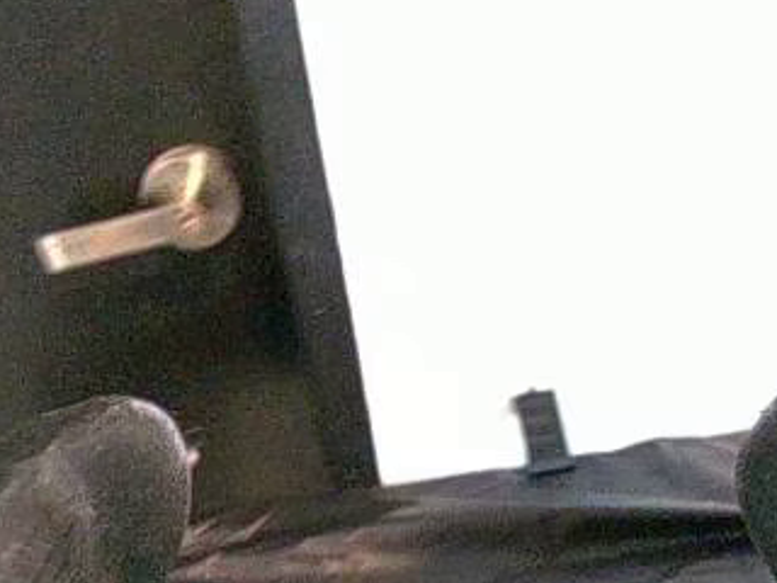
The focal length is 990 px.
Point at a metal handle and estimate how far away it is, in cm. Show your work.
Location: (142, 229)
Edge pixels: (45, 271), (234, 176)
Span in pixels = √((234 - 45)² + (271 - 176)²) = 212 px
True span ≈ 13.7 cm
Distance from the camera = focal length × true span / span in pixels = 990 × 13.7 / 212 = 64.0 cm
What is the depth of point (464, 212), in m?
0.568
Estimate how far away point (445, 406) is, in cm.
60.6
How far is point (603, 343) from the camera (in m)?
0.597
